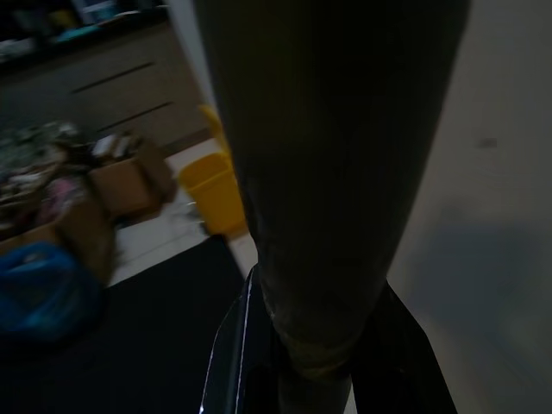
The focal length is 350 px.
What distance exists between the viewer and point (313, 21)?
1.75 inches

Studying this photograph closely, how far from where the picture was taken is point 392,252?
0.202ft

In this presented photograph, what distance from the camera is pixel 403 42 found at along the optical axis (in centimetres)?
4.6

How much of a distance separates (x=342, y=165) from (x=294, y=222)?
0.49 inches

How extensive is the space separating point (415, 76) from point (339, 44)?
1.1 centimetres

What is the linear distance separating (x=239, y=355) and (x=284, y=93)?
0.047 metres

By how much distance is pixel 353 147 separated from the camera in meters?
0.049

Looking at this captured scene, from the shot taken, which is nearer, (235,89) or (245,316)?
(235,89)

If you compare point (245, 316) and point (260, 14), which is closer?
point (260, 14)

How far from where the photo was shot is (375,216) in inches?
2.14

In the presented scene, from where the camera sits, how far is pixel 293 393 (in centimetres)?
7.6

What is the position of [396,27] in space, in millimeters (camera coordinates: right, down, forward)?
(15, -23, 45)

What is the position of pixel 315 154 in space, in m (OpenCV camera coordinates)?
(0.005, -0.007, 0.050)

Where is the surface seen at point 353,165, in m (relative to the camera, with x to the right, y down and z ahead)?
(0.011, -0.005, 0.050)

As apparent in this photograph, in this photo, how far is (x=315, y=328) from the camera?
0.201ft

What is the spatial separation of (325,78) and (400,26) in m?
0.011

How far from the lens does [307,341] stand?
0.064 metres

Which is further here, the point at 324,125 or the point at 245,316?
the point at 245,316

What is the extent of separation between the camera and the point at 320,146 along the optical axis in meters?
0.049
